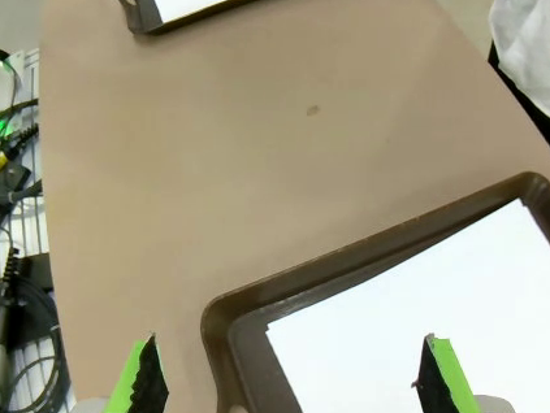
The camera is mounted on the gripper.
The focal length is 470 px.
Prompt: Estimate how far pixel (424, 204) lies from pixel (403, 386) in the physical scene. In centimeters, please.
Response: 19.0

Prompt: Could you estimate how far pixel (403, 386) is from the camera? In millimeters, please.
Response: 399

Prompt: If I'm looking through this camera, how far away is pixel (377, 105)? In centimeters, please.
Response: 54.1

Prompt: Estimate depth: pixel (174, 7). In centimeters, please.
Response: 67.3

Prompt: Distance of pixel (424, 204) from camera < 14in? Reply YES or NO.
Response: NO

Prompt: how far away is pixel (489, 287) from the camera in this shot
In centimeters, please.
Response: 42.4

